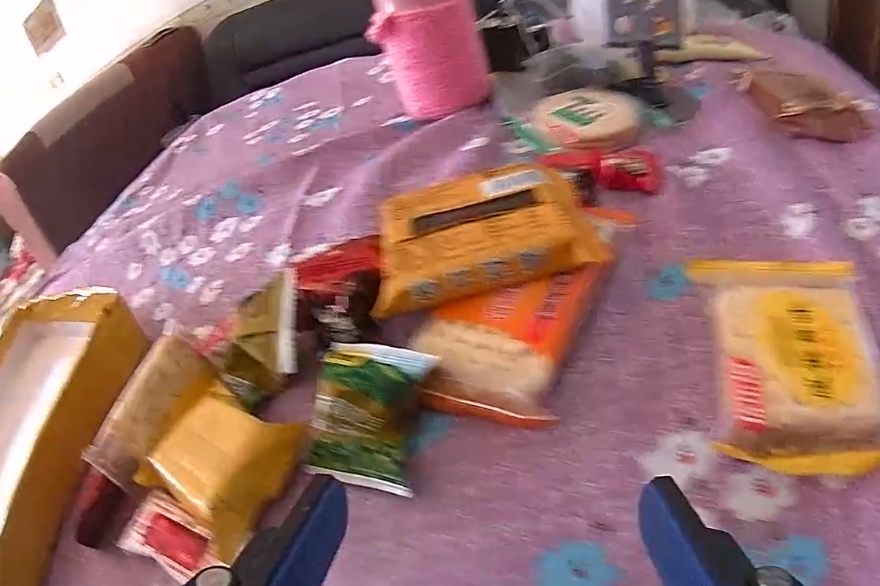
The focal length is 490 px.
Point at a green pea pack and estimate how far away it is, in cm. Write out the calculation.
Location: (368, 410)
Opposite edges: (356, 485), (382, 345)
Span in the image = sqrt((382 - 356)^2 + (485 - 345)^2) = 142 px
Physical span: about 5.6 cm
Depth = focal length * physical span / span in the image = 490 * 5.6 / 142 = 19.3 cm
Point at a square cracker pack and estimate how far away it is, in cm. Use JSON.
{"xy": [793, 363], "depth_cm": 15.5}
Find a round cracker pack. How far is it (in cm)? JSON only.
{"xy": [585, 116], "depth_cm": 30.1}
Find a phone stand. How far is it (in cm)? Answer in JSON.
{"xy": [644, 1], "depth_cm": 27.6}
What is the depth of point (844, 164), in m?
0.238
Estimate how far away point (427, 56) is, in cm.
32.5
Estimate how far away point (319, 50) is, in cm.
121.4
